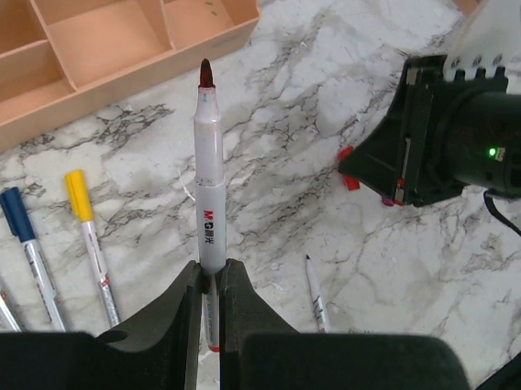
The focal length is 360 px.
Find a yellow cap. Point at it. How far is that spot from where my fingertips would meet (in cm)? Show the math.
Where the fingertips would meet: at (213, 269), depth ≈ 14.9 cm
Yellow cap: at (75, 180), depth ≈ 27.2 cm
Ahead = object depth − fingertip depth = 27.2 − 14.9 = 12.3 cm
Right of the fingertips ≈ -11.0 cm
Down from the fingertips ≈ -5.2 cm
Total distance = √(ahead² + right² + down²) = √(12.3² + (-11.0)² + (-5.2)²) = 17.3 cm
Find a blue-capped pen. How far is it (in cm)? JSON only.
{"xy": [10, 199], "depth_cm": 25.8}
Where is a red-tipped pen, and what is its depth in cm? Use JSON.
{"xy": [205, 81], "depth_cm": 9.9}
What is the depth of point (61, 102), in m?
0.249
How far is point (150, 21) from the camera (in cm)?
27.8
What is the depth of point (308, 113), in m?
0.346
